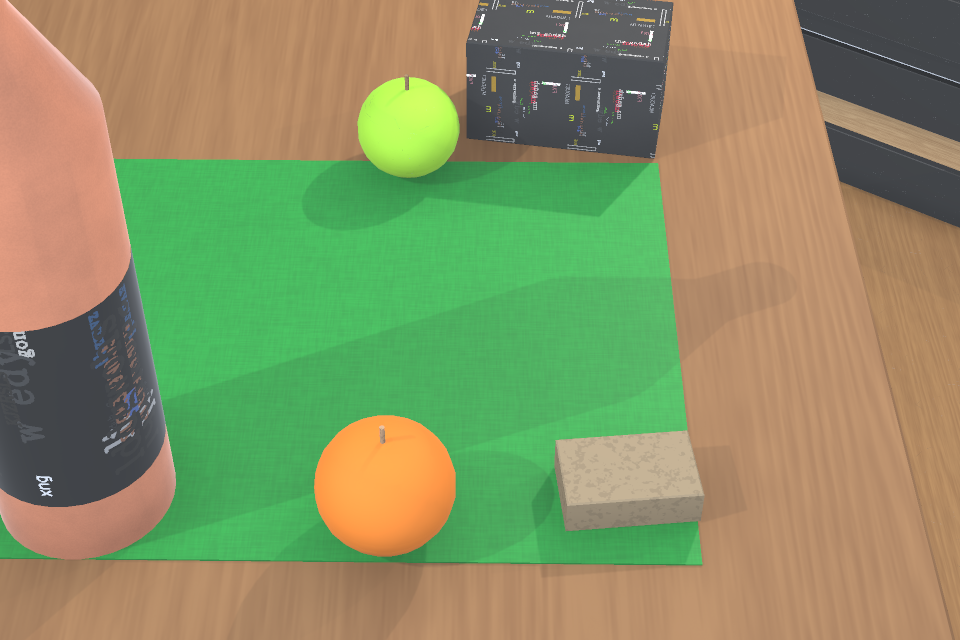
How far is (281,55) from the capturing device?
1094mm

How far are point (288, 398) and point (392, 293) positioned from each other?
0.098 metres

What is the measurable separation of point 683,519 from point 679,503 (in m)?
0.013

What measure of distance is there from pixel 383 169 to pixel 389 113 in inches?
1.51

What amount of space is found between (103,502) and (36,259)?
15.5 centimetres

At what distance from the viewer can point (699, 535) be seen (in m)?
0.798

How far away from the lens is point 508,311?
2.993 ft

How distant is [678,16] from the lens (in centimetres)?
112.9

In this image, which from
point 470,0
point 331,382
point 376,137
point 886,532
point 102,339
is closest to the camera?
point 102,339

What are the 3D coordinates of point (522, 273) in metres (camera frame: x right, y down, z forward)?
(0.025, -0.027, 0.935)

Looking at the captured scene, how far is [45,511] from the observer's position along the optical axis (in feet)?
2.497

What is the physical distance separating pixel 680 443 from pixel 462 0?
45.4 cm

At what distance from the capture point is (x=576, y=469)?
80.0 cm

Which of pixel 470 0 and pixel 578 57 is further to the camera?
pixel 470 0

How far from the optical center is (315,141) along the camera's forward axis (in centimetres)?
102.6

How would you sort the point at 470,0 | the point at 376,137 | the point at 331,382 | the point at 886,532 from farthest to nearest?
1. the point at 470,0
2. the point at 376,137
3. the point at 331,382
4. the point at 886,532

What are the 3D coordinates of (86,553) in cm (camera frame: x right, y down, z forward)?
(-19.1, 11.3, 78.3)

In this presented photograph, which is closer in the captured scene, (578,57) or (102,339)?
(102,339)

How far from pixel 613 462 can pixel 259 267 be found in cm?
25.8

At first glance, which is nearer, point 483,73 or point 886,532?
point 886,532

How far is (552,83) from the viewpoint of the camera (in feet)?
3.237

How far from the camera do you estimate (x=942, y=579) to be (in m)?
1.806

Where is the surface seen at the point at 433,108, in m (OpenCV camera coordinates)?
(-0.028, -0.126, 0.963)
